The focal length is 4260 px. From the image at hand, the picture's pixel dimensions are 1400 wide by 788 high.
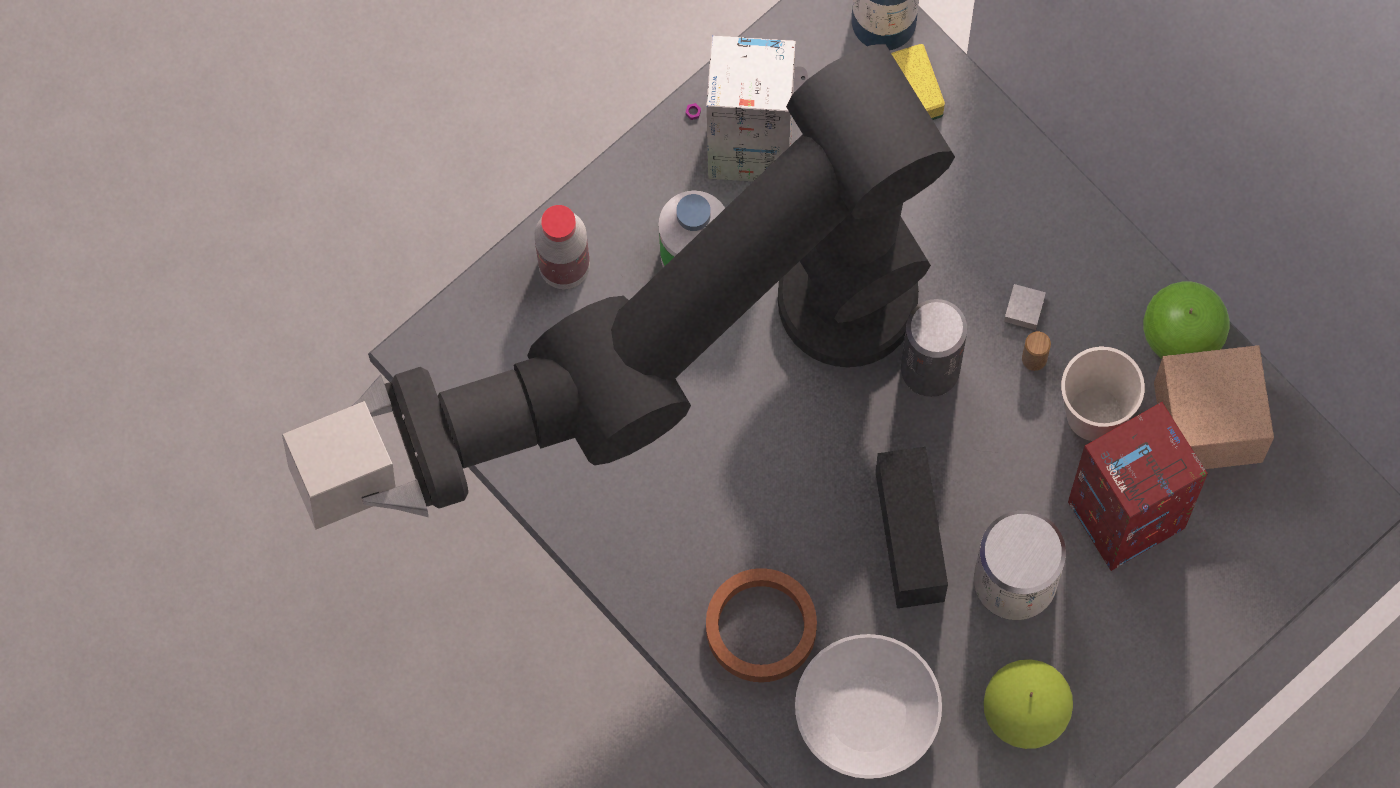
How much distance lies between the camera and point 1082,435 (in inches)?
149.09

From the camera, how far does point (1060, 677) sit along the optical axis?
12.095 ft

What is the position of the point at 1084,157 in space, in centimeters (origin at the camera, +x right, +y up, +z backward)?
(41.2, 25.3, -456.4)

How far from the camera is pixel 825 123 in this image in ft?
11.068

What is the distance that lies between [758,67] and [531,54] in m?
1.072

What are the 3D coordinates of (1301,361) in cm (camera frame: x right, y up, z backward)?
(62.9, 3.4, -445.7)

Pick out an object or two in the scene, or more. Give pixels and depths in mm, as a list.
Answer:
- cup (1101,391): 3808 mm
- cylinder (1036,351): 3771 mm

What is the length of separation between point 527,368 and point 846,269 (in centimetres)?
31.9

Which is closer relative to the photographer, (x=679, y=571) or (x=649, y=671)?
(x=679, y=571)

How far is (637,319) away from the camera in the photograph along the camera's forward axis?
135.64 inches

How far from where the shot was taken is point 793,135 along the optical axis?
3.881m

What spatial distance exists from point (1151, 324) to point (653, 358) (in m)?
0.548

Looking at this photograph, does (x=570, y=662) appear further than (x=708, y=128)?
Yes

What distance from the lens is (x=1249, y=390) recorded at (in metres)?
3.721

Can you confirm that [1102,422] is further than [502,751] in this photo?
No

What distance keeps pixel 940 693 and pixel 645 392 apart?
0.445 metres

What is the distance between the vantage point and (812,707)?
3.721m

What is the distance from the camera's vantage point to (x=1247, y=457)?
3768 mm
